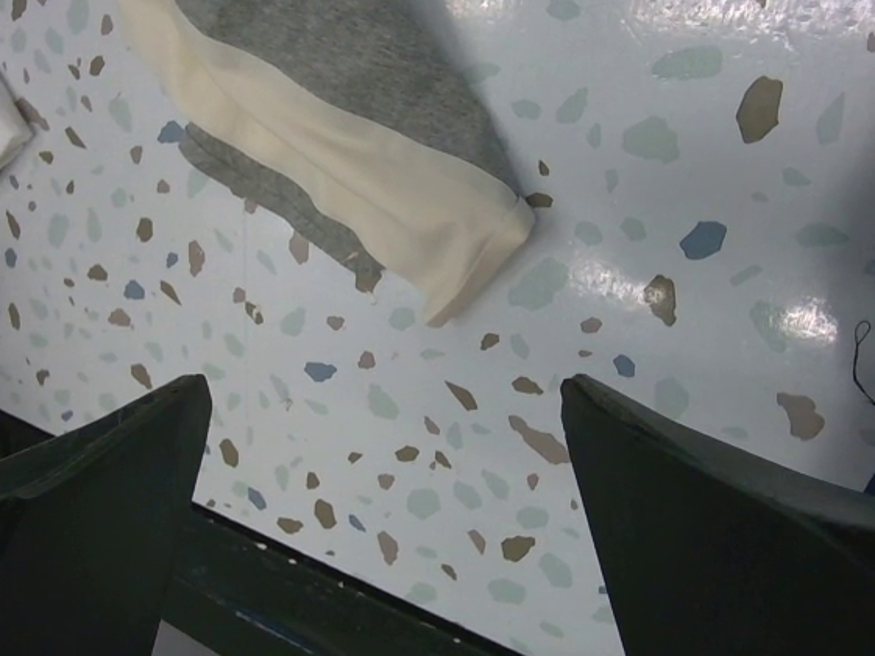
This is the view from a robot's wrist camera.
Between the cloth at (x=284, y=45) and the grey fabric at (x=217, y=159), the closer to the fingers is the cloth.
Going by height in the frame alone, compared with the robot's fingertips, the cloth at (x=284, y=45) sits higher.
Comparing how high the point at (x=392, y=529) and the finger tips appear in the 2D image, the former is lower.
